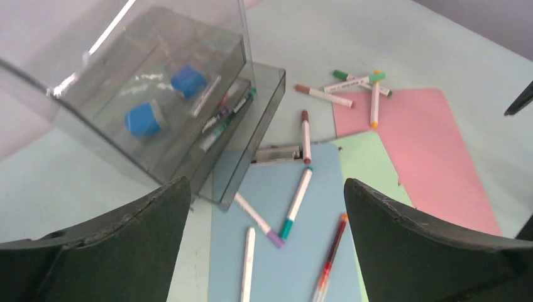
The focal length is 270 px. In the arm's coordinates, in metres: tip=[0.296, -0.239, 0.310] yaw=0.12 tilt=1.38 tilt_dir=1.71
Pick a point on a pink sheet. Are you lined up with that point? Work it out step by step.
Pink sheet: pixel (427, 151)
Where the gripper would land if it went straight down: (279, 256)
Offset right in the image ~ 0.260 m
Offset up in the image ~ 0.166 m
Image right, in the arm's axes = (cos(yaw), sin(yaw)) = (cos(0.12), sin(0.12)) = (0.993, 0.120)
Image up, in the arm's axes = (-sin(yaw), cos(yaw)) = (-0.120, 0.993)
Move = offset right * image right + offset up * image up = 0.260 * (0.993, 0.120) + 0.166 * (-0.120, 0.993) = (0.238, 0.196) m
Target = tip + move = (0.296, -0.239) + (0.238, 0.196) = (0.534, -0.043) m
Length of the move = sqrt(0.238**2 + 0.196**2) = 0.308 m
Lined up (within 0.02 m)? 0.308 >= 0.02, so no
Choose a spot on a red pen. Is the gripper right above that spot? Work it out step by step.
Red pen: pixel (330, 260)
Where the gripper would land if it went straight down: (279, 256)
Offset right in the image ~ 0.073 m
Offset up in the image ~ -0.008 m
Image right, in the arm's axes = (cos(yaw), sin(yaw)) = (cos(0.12), sin(0.12)) = (0.993, 0.120)
Image up, in the arm's axes = (-sin(yaw), cos(yaw)) = (-0.120, 0.993)
Move = offset right * image right + offset up * image up = 0.073 * (0.993, 0.120) + (-0.008) * (-0.120, 0.993) = (0.073, 0.001) m
Target = tip + move = (0.296, -0.239) + (0.073, 0.001) = (0.369, -0.238) m
Length of the move = sqrt(0.073**2 + 0.001**2) = 0.073 m
Lined up (within 0.02 m)? 0.073 >= 0.02, so no
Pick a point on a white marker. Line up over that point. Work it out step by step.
White marker: pixel (248, 265)
Where the gripper would land if it went straight down: (279, 256)
Offset right in the image ~ -0.047 m
Offset up in the image ~ -0.012 m
Image right, in the arm's axes = (cos(yaw), sin(yaw)) = (cos(0.12), sin(0.12)) = (0.993, 0.120)
Image up, in the arm's axes = (-sin(yaw), cos(yaw)) = (-0.120, 0.993)
Move = offset right * image right + offset up * image up = -0.047 * (0.993, 0.120) + (-0.012) * (-0.120, 0.993) = (-0.045, -0.018) m
Target = tip + move = (0.296, -0.239) + (-0.045, -0.018) = (0.251, -0.257) m
Length of the move = sqrt((-0.045)**2 + (-0.018)**2) = 0.048 m
Already lined up (within 0.02 m)? 0.048 >= 0.02, so no
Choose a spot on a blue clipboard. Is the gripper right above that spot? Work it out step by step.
Blue clipboard: pixel (283, 271)
Where the gripper would land if it went straight down: (279, 256)
Offset right in the image ~ 0.004 m
Offset up in the image ~ -0.021 m
Image right, in the arm's axes = (cos(yaw), sin(yaw)) = (cos(0.12), sin(0.12)) = (0.993, 0.120)
Image up, in the arm's axes = (-sin(yaw), cos(yaw)) = (-0.120, 0.993)
Move = offset right * image right + offset up * image up = 0.004 * (0.993, 0.120) + (-0.021) * (-0.120, 0.993) = (0.006, -0.020) m
Target = tip + move = (0.296, -0.239) + (0.006, -0.020) = (0.302, -0.259) m
Length of the move = sqrt(0.006**2 + (-0.020)**2) = 0.021 m
Lined up (within 0.02 m)? 0.021 >= 0.02, so no
